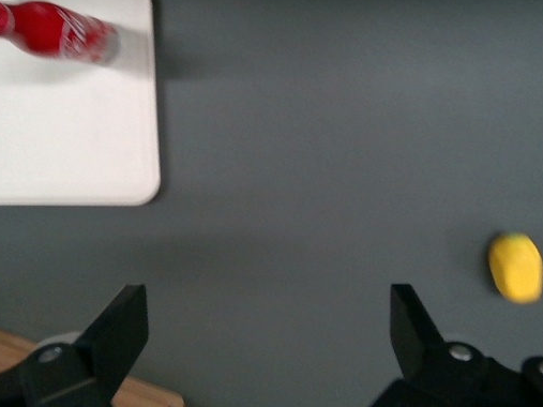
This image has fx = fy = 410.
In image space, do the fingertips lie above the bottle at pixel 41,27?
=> No
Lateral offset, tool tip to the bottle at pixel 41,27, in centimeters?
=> Left: 20 centimeters
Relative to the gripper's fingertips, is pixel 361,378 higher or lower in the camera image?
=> Lower
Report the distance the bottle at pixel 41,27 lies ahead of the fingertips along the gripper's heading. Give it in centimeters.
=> Around 21 centimeters
